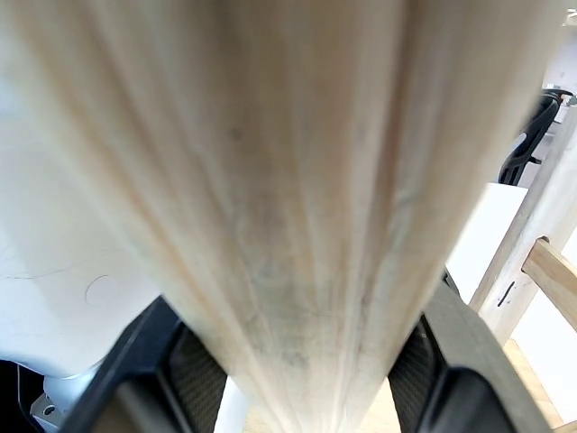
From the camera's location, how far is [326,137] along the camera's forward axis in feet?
0.198

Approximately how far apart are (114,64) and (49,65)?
0.028m

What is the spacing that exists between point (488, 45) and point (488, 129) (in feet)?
0.059

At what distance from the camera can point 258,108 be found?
0.199ft

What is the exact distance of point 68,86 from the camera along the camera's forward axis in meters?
0.074

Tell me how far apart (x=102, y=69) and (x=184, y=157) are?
0.102 feet

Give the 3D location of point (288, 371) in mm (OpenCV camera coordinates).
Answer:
(-3, 37, 71)

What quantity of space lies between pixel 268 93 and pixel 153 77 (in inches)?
1.08

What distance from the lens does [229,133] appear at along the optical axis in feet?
0.205

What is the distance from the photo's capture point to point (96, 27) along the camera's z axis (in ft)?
0.210

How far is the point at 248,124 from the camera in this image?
2.42 inches

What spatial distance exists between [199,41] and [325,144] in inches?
1.38

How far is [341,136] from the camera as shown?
2.37 inches

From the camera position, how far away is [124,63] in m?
0.064

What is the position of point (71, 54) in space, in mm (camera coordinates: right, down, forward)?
(-59, -45, 69)

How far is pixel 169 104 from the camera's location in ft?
0.208

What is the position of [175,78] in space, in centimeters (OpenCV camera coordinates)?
(-2.8, -3.4, 6.2)
